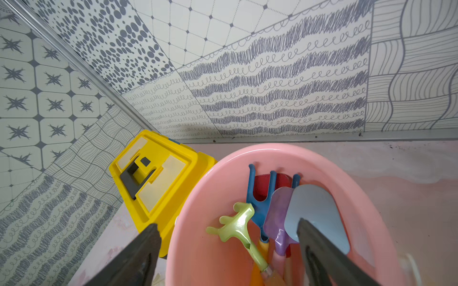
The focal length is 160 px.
How far does the light-blue trowel located at (x=314, y=210) sit from the gripper fingertips? Measure in centimeters. I'd put it at 13.8 cm.
The purple scoop located at (x=277, y=210), left of the hand or right of it? Right.
how far ahead of the gripper tips is the red spade located at (x=262, y=186) along its axis
Measure in centimeters. Approx. 13.1 cm.
What's the approach distance from the fingertips to the green rake located at (x=238, y=222)? Measure in centimeters. 9.8 cm along the approach axis.
Please say whether the blue three-prong fork located at (x=259, y=211) lies to the right of the robot's hand. Yes
Looking down the gripper's axis, how far ahead of the tips is the purple scoop located at (x=277, y=210)? Measure in centimeters. The purple scoop located at (x=277, y=210) is 8.8 cm ahead.
